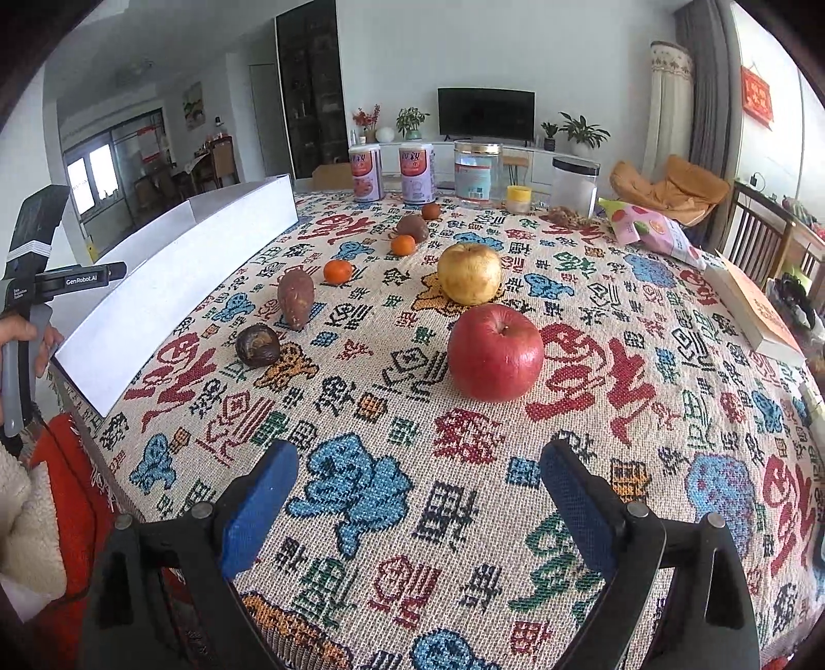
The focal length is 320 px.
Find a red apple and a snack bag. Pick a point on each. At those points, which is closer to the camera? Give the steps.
Red apple: at (494, 350), depth ~ 18.5 cm
Snack bag: at (631, 222), depth ~ 38.7 cm
Compare the depths: 18.5 < 38.7
Closer to the camera: red apple
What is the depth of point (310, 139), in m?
2.699
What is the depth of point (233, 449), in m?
0.196
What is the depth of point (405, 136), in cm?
246.4
